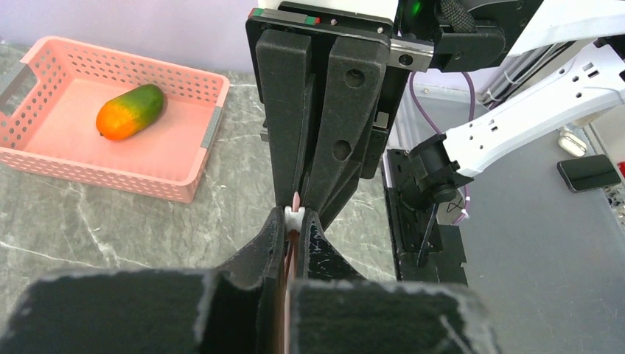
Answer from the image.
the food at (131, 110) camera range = 19.5 inches
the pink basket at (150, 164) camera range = 20.1 inches
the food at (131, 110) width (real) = 2.4 inches
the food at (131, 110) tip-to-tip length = 4.4 inches
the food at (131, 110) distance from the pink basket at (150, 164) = 3.4 inches
